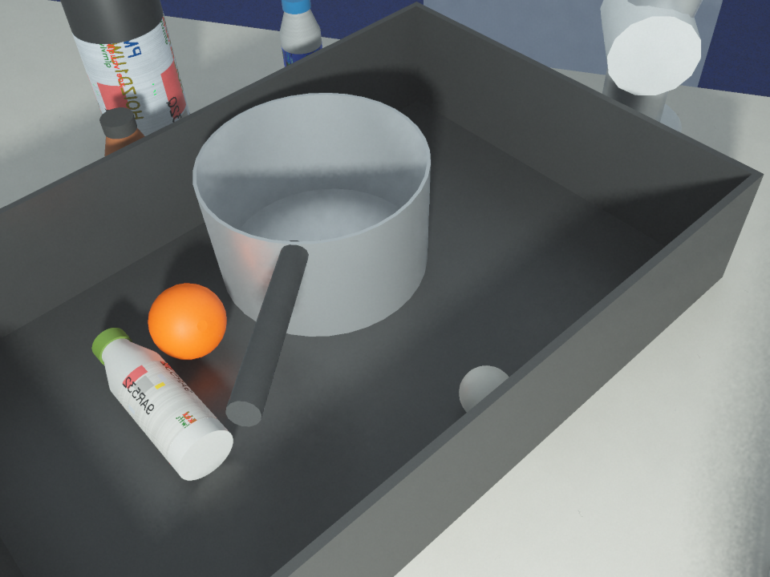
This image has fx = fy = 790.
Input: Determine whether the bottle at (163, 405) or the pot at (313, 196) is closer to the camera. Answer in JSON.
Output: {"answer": "bottle"}
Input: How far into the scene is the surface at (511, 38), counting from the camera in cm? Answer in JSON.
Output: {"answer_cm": 230.9}
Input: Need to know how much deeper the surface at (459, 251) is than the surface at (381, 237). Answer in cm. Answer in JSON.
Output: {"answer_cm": 12.9}
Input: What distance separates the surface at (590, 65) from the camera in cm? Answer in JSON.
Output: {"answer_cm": 229.4}
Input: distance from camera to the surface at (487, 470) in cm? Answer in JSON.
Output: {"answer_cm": 55.7}
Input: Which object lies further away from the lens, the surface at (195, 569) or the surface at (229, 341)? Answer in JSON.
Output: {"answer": "surface at (229, 341)"}
